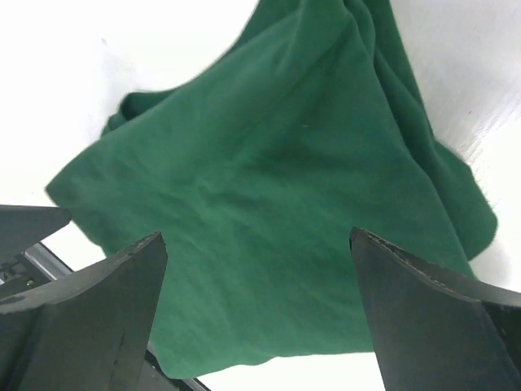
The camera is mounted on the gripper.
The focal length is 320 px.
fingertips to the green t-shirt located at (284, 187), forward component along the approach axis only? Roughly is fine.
About 5 centimeters.
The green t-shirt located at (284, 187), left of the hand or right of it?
Right.
